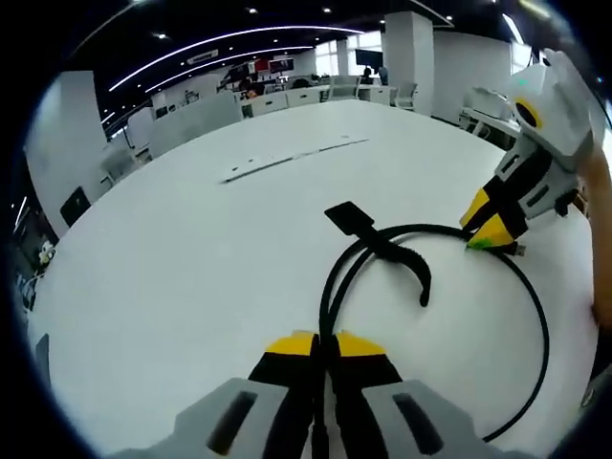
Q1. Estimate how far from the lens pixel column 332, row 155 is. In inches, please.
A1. Roughly 12.7 inches.

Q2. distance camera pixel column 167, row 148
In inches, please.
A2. Roughly 26.5 inches.

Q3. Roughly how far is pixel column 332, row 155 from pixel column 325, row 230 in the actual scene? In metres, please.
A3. Roughly 0.182 metres.

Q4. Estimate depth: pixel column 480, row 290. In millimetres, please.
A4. Roughly 129 millimetres.

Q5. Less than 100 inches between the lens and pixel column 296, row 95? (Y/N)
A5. Y.

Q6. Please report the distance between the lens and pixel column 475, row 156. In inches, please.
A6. Roughly 12.8 inches.

